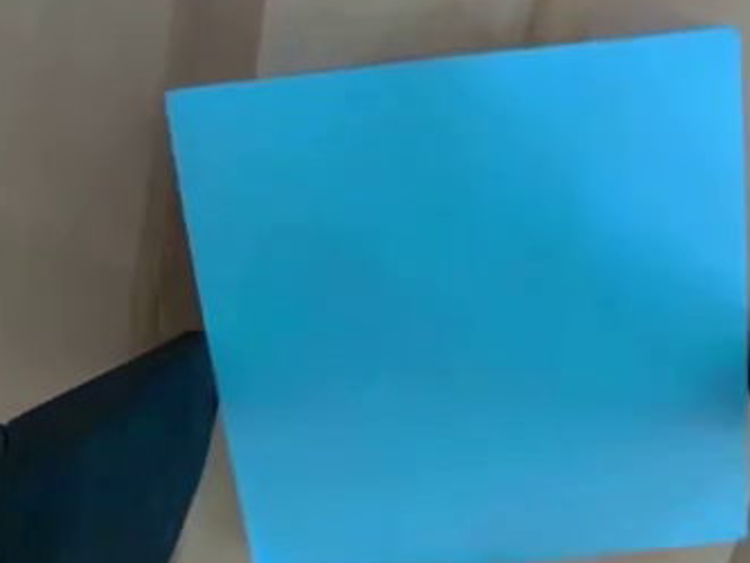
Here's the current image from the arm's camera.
end effector line-up move for the light-blue notepad at (x=469, y=230) (centimetres; use signs: + is right and up) = (-0.5, 2.3)
lens-to-light-blue notepad at (x=469, y=230) distance (centimetres) = 9.6
